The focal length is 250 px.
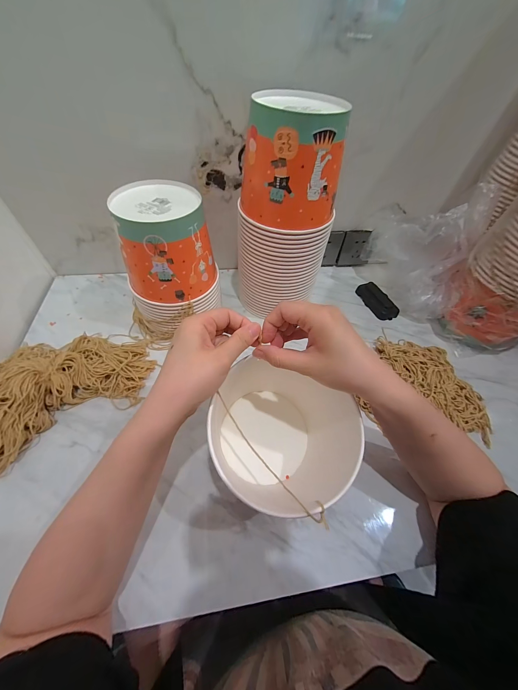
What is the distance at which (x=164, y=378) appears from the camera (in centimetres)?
21.7

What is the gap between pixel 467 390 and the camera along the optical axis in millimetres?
413

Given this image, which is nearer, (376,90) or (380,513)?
(380,513)

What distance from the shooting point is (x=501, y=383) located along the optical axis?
48.4 cm

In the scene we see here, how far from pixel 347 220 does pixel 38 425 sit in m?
0.690

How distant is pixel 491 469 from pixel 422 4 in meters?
0.619

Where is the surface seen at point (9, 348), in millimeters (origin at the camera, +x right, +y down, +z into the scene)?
(-449, 6, 453)

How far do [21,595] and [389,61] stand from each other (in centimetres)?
77.4

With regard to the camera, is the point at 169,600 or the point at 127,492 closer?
the point at 127,492

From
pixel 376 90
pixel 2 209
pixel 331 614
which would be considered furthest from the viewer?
pixel 2 209

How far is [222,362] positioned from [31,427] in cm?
34.0

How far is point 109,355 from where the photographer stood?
0.426 meters

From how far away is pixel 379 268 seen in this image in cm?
66.6

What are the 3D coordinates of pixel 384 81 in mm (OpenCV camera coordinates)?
(199, -419, 400)

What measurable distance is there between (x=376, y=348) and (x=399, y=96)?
0.426 metres

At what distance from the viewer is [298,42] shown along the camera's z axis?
0.355 meters

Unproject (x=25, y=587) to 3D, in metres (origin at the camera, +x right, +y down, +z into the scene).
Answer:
(-0.195, 0.203, 0.211)

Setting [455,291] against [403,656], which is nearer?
[403,656]

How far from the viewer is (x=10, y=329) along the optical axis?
0.460m

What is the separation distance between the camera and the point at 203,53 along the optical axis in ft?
1.163

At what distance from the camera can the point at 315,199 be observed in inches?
14.20

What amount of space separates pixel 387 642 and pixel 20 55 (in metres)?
0.837

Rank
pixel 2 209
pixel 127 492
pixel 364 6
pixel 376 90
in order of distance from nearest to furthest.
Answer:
pixel 127 492
pixel 364 6
pixel 376 90
pixel 2 209
